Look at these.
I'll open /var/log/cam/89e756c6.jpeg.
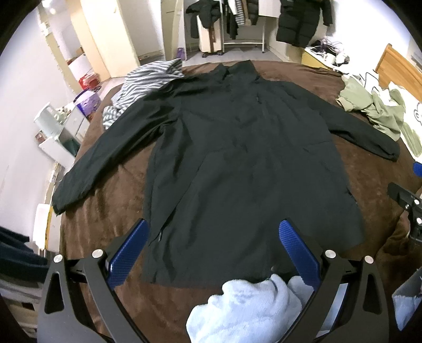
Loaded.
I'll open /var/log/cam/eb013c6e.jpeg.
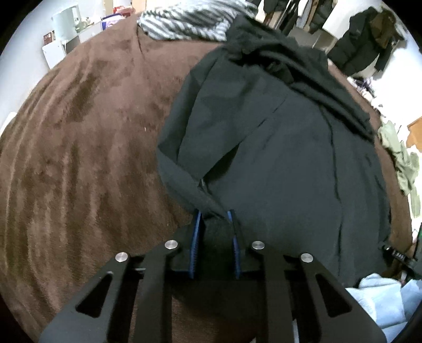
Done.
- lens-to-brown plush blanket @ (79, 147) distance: 0.145 metres.
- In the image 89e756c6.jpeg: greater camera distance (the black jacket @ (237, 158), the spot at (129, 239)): The black jacket @ (237, 158).
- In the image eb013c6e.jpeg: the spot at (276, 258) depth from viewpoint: 0.065 metres.
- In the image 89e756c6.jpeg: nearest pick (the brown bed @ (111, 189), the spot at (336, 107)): The brown bed @ (111, 189).
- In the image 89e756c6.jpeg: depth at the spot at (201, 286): 0.275 metres.
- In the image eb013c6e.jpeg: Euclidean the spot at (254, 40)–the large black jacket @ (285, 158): 0.278 metres.
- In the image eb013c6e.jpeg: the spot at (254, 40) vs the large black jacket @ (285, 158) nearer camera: The large black jacket @ (285, 158).
